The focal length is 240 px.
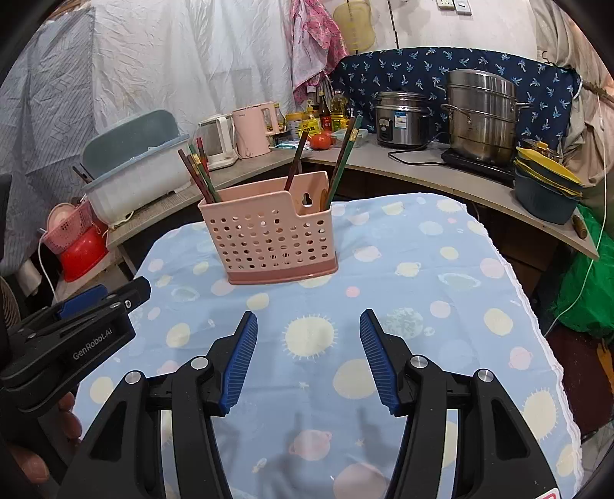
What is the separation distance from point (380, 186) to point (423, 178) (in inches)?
8.89

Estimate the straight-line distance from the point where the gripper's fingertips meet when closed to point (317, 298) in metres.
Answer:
0.214

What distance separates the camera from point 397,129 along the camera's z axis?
84.9 cm

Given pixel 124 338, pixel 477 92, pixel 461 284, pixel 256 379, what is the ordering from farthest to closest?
pixel 477 92
pixel 461 284
pixel 256 379
pixel 124 338

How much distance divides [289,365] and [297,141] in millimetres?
1070

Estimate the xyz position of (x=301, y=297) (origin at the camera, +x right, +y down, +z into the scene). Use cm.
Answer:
(-1.1, 5.7, 34.8)

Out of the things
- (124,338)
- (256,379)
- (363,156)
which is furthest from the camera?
(363,156)

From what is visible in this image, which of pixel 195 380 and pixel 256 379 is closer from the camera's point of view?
pixel 195 380

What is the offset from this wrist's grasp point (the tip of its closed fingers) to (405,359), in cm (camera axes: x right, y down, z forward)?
(3.6, 0.2, -5.0)

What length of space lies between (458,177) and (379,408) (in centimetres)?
70.5

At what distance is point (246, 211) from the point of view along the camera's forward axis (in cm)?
30.7

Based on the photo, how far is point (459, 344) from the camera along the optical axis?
0.231m

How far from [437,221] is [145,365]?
576mm

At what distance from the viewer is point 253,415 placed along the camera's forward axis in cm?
21.3

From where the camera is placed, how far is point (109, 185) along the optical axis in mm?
512

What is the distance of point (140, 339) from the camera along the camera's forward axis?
308 mm

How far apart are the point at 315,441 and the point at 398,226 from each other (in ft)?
1.279

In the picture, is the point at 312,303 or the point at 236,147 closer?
the point at 312,303

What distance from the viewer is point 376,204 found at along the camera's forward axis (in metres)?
0.509

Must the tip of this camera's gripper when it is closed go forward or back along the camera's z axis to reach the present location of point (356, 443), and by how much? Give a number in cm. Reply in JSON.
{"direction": "forward", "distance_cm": 4.7}

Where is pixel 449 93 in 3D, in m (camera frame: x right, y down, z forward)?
(0.489, -0.573, 0.572)

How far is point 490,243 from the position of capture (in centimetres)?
36.0

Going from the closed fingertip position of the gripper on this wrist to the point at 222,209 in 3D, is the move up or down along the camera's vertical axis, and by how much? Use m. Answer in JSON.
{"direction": "up", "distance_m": 0.103}

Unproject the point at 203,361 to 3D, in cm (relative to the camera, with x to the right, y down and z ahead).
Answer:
(-3.8, 3.7, 7.4)

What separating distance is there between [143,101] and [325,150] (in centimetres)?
84.4

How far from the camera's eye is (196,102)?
0.802m

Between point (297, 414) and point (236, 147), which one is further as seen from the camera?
point (236, 147)
